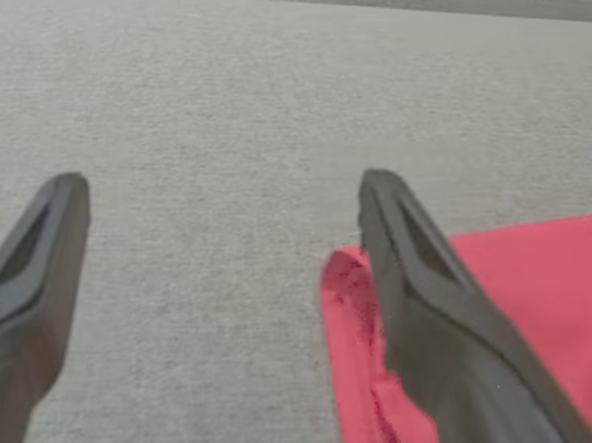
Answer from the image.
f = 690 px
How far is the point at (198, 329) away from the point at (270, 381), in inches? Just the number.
1.1

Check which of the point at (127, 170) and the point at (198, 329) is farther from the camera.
point at (127, 170)

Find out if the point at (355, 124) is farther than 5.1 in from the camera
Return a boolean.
True

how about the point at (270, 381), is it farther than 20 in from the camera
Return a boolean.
False

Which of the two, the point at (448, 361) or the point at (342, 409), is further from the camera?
point at (342, 409)

